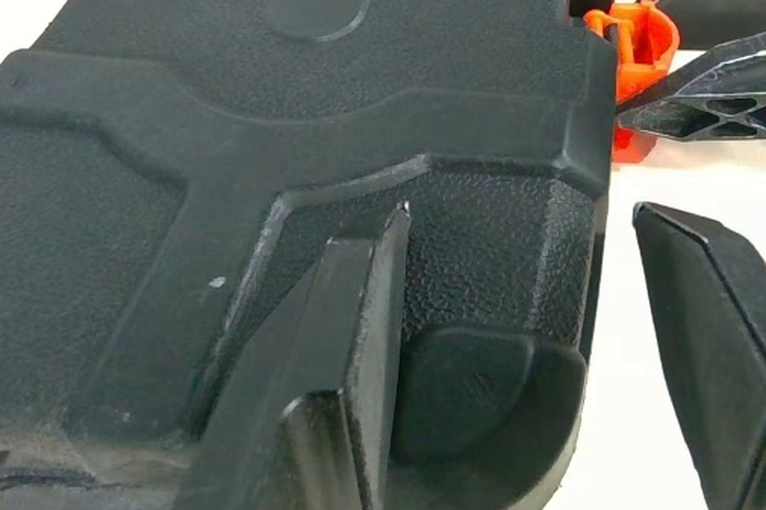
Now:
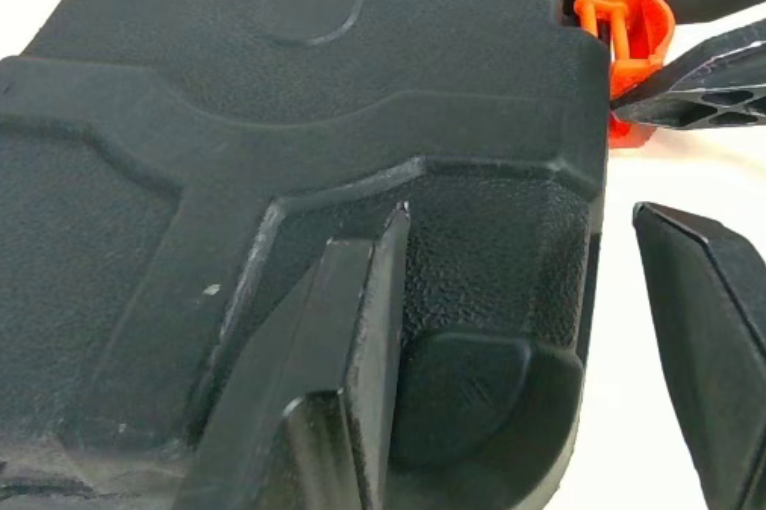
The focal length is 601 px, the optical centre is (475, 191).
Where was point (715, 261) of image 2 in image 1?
on the gripper
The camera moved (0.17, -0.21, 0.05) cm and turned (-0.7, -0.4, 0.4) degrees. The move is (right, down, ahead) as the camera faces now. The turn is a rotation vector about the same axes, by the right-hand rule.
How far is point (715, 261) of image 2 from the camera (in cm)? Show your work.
In image 1: it moves with the camera, so can't triangulate
Depth by eye ≈ 7.7 cm
